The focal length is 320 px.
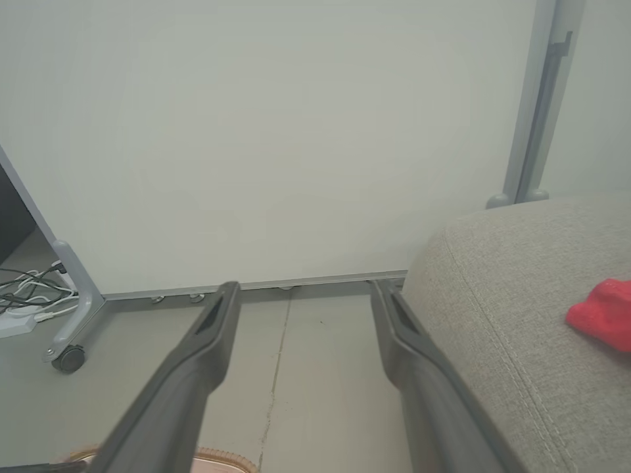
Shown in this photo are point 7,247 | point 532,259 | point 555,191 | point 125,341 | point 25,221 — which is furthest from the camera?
point 25,221

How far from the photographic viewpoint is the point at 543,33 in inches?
20.38

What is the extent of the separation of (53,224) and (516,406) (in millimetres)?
864

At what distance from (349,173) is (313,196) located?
0.267 ft

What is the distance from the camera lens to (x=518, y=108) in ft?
1.871

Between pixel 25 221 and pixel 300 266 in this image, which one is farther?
pixel 25 221

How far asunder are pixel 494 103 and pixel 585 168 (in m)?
0.231

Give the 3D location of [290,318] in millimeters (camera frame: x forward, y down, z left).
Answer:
(747, 194, 59)

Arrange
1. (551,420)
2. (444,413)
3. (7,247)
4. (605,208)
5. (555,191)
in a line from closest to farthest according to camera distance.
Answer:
(444,413) < (551,420) < (605,208) < (555,191) < (7,247)

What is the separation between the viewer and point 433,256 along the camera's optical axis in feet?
1.182

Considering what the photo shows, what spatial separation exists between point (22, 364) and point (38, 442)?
0.269m

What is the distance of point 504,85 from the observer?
1.813 ft

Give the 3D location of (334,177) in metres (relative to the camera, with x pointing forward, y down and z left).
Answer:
(0.627, -0.112, -0.035)

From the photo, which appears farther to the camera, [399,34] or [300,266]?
[300,266]

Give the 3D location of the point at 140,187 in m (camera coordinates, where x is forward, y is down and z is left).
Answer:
(0.637, -0.098, 0.349)

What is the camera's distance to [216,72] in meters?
0.540

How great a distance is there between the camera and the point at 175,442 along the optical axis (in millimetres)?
57

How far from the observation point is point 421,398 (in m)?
0.067

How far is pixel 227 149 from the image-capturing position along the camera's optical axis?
1.971 feet

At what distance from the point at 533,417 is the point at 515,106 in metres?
0.547

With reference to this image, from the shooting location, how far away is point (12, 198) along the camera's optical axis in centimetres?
136.1

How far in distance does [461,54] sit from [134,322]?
35.36 inches

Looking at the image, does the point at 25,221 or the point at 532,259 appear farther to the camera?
the point at 25,221
